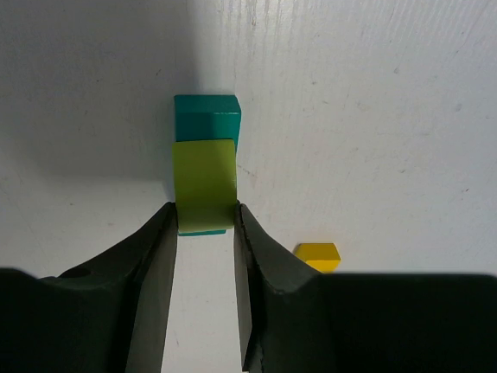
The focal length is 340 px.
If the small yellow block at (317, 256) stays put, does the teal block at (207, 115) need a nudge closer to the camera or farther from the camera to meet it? farther
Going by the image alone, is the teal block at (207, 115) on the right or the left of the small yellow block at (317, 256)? left
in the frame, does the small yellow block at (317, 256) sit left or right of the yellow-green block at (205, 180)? right
